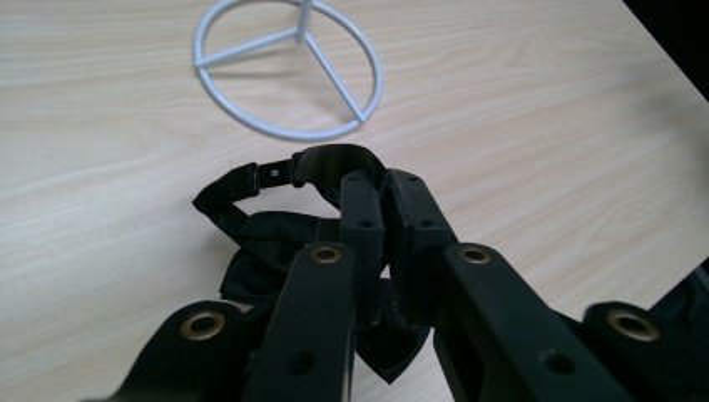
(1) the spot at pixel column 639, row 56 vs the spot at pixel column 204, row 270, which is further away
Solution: the spot at pixel column 639, row 56
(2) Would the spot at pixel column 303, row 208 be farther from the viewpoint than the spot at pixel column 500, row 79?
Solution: no
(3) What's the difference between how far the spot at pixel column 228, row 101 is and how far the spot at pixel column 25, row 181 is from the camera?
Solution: 2.1 inches
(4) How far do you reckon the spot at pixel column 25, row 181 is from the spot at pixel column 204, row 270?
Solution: 3.9 inches
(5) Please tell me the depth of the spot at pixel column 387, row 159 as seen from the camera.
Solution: 10.3 inches
